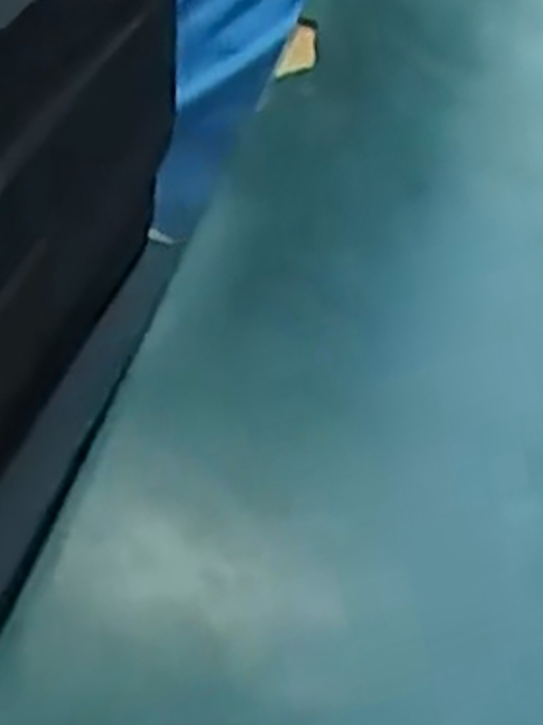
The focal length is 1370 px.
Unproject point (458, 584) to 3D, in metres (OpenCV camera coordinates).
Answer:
(0.045, 0.053, 0.327)

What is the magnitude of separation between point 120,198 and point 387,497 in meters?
0.11

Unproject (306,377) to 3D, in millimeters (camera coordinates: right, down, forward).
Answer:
(10, 4, 374)

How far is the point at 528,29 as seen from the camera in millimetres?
548

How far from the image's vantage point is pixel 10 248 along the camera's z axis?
316 millimetres

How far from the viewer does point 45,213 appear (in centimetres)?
32.7

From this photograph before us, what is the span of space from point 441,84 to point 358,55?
0.117 ft

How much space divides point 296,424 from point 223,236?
75mm

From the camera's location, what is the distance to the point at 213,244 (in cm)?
40.4

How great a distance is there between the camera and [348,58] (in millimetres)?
517

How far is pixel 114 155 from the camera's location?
357 mm

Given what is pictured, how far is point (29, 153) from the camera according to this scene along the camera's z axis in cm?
31.3

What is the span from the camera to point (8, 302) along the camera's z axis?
32.2cm

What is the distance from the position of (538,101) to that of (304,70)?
0.09 meters

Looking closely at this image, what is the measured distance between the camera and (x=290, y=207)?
1.409 feet

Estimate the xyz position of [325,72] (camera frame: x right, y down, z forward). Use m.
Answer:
(0.020, -0.108, 0.510)
